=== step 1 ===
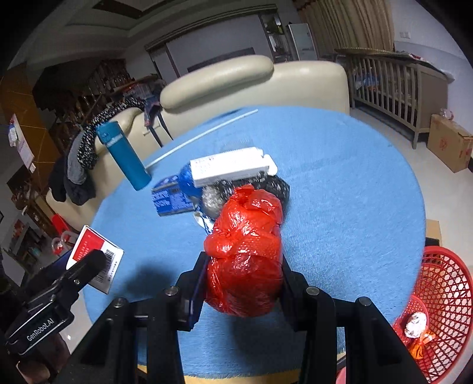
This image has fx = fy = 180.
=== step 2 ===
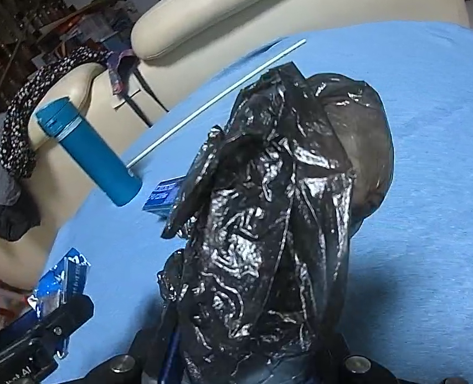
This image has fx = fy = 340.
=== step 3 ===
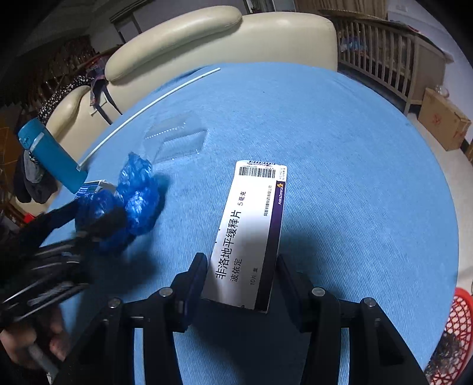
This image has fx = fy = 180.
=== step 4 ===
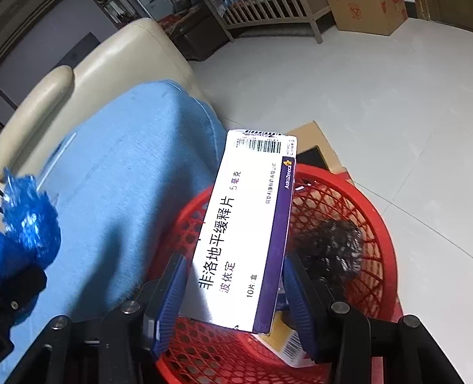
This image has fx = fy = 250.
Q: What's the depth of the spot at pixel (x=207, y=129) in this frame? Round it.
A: 39 cm
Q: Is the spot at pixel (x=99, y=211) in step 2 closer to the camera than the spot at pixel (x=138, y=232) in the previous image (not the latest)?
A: No
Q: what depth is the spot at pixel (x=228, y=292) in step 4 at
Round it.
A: 11 cm
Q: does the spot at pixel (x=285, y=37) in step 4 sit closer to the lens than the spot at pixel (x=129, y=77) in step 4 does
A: No
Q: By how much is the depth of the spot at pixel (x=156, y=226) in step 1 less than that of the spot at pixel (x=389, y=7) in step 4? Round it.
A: 75 cm
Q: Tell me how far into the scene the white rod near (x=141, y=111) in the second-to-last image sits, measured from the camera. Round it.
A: 41 cm
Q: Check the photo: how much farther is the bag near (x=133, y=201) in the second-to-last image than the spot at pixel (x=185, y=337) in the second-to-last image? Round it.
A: 4 cm
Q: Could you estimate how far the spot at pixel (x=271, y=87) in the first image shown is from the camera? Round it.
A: 64 cm
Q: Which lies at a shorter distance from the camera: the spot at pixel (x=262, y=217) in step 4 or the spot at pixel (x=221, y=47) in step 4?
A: The spot at pixel (x=262, y=217) in step 4
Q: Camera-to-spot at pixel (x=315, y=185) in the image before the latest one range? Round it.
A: 15 cm
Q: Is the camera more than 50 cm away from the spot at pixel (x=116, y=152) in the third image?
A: No
